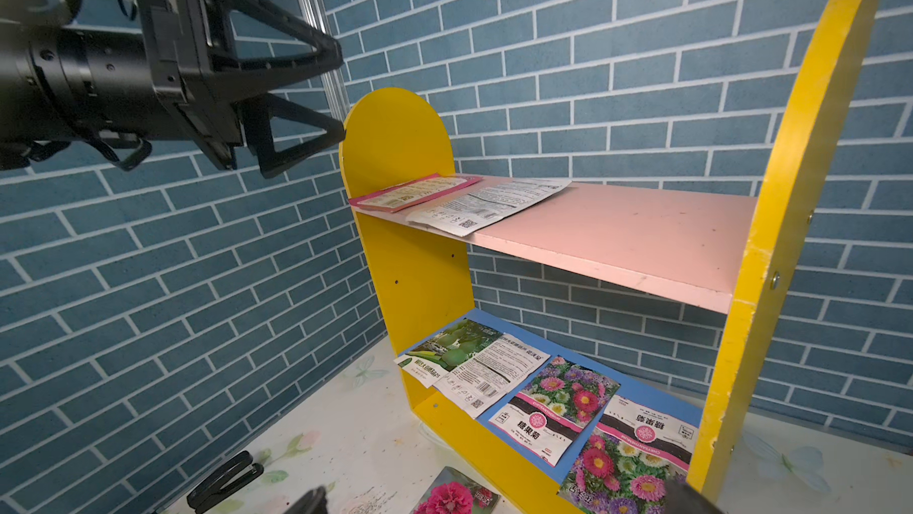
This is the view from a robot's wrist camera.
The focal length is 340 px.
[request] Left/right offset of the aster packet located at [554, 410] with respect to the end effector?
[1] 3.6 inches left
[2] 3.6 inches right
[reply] [2] 3.6 inches right
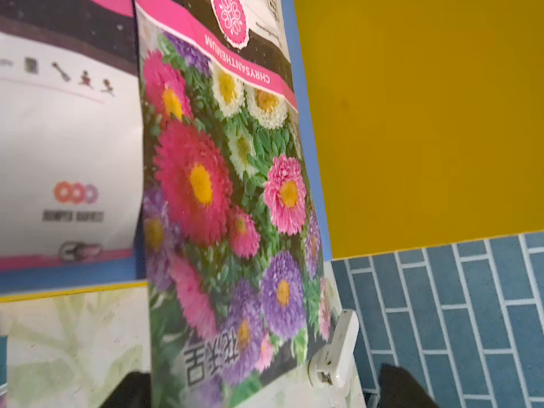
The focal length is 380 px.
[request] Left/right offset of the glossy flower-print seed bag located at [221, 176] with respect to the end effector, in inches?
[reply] 0.6 inches left
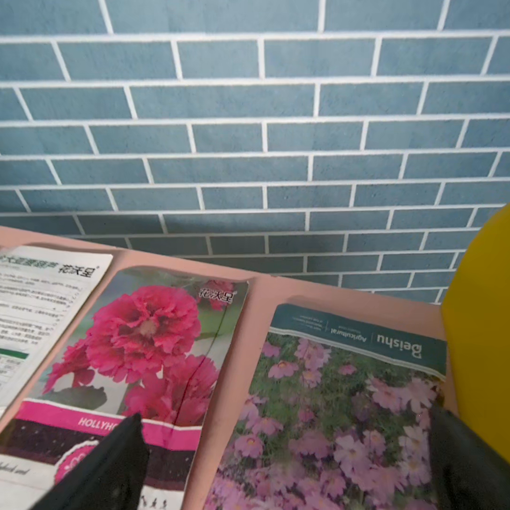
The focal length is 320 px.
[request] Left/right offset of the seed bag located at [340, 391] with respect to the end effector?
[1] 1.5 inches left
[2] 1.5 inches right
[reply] [2] 1.5 inches right
